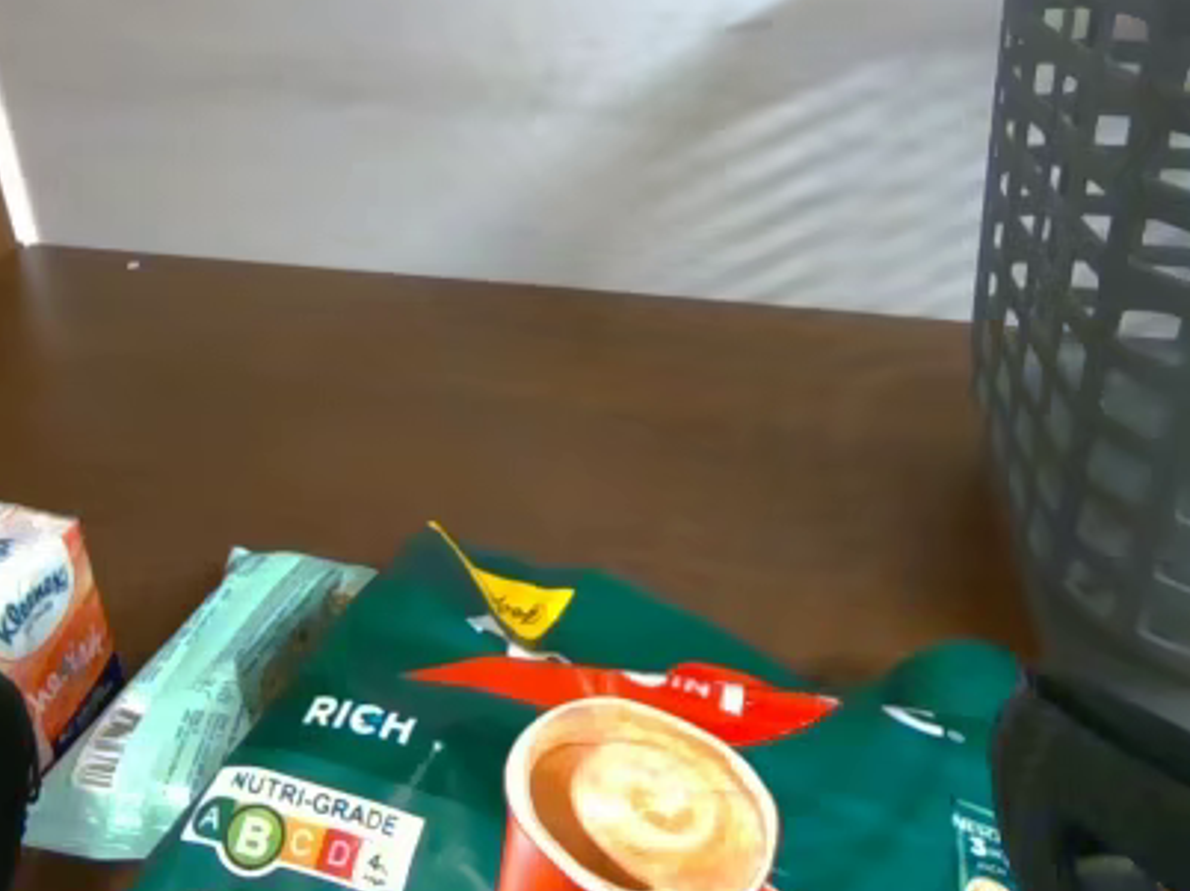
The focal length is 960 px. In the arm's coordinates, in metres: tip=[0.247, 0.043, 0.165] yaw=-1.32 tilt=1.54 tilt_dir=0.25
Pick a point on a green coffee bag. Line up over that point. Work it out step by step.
Green coffee bag: at (623, 765)
Spot straight below the gripper: below the picture
Offset right in the picture ≈ 0.019 m
Offset up in the picture ≈ 0.076 m
Picture right, in the arm's axes = (cos(yaw), sin(yaw)) = (cos(-1.32), sin(-1.32)) = (0.248, -0.969)
Picture up, in the arm's axes = (-sin(yaw), cos(yaw)) = (0.969, 0.248)
Move = offset right × picture right + offset up × picture up = 0.019 × (0.248, -0.969) + 0.076 × (0.969, 0.248) = (0.078, 0.000) m
New position = tip + move = (0.247, 0.043) + (0.078, 0.000) = (0.325, 0.043) m
Distance to move = √(0.078² + 0.000²) = 0.078 m
Lined up before the move (within 0.02 m)? 0.078 ≥ 0.02, so no
